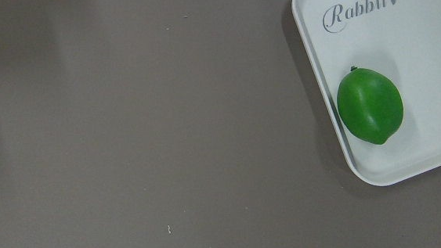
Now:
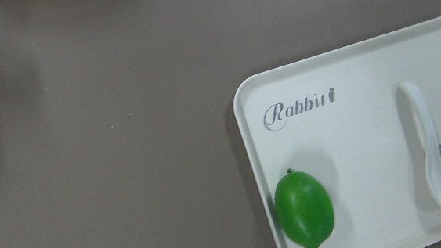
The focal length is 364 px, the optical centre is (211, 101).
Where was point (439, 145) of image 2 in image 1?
out of view
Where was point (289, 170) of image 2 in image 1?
[352, 67]
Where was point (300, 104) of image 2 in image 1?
[360, 5]
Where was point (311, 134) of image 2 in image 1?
[372, 35]
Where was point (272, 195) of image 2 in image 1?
[333, 95]
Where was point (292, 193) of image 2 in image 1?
[358, 88]
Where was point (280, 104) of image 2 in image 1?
[339, 5]
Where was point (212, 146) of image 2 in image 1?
[270, 48]
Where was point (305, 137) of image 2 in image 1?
[366, 39]
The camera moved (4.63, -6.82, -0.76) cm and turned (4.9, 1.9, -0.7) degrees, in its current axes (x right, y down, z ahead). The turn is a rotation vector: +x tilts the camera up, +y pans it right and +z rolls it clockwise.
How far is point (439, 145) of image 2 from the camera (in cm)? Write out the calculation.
Same point in image 1: out of view, so can't triangulate
Depth by eye ~ 40.4 cm
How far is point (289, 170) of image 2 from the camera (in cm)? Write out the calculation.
Same point in image 1: (352, 67)
Lens distortion: small
Corrected for the turn = (352, 67) rotated by (-4.9, -1.9, 0.7) degrees = (338, 100)
Disparity in y = 100 - 170 = -70 px
Pixels from centre = 100 - 101 = -1 px
Depth = (focal length * move down - pixels from centre * move ahead) / disparity = (364 * (-6.82) - (-1) * (-0.76)) / (-70) = (-2482.48 - 0.76) / (-70) = -2483.24 / (-70) = 35.5 cm
